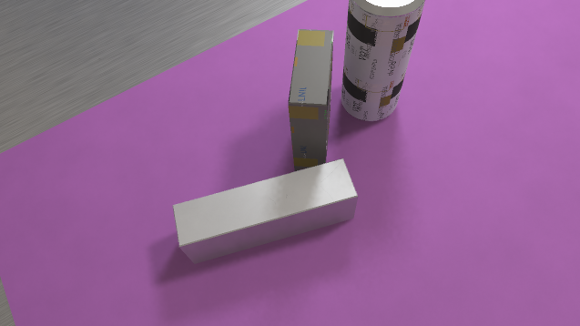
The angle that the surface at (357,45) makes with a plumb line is 0°.
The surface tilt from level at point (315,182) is 0°.
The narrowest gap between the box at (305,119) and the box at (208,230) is 0.010 m.
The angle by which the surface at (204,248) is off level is 90°.
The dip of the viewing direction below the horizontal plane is 62°.
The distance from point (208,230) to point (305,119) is 0.106 m.
